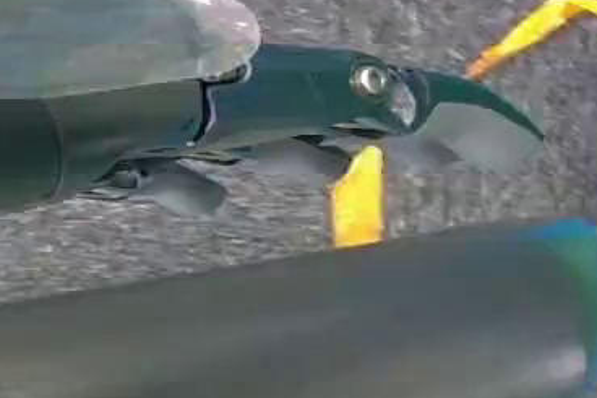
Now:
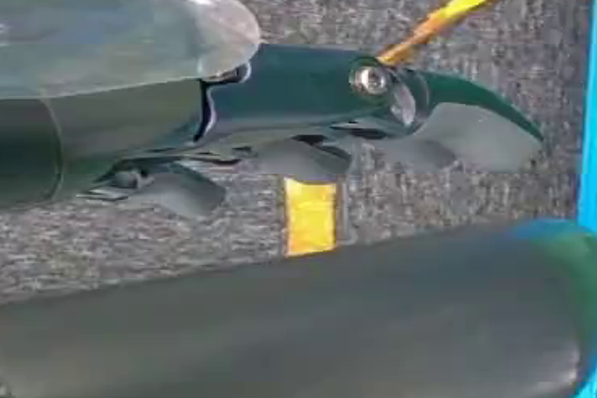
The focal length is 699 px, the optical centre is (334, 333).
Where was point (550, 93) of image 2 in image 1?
out of view
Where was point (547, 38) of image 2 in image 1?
out of view
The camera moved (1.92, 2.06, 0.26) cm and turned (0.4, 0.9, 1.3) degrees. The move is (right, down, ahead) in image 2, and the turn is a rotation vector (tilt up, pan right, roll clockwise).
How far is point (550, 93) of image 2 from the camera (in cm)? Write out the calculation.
Same point in image 1: out of view, so can't triangulate
Depth by eye ≈ 38.5 cm
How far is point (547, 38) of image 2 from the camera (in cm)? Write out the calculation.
Same point in image 1: out of view, so can't triangulate
Depth by eye ≈ 37.8 cm
